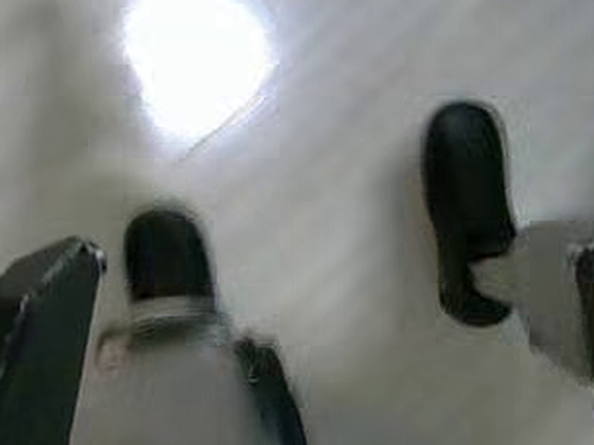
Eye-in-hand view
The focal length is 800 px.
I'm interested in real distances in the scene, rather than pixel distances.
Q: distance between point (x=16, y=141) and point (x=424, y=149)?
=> 318 mm
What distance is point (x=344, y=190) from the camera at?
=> 657 mm
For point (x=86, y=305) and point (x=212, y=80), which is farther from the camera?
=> point (x=212, y=80)
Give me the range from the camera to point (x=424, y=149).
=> 625 mm
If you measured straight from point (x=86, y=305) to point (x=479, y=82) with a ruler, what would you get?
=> 605 mm
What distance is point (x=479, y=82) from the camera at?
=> 668 mm
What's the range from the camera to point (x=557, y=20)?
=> 669 mm
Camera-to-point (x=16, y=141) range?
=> 609 mm
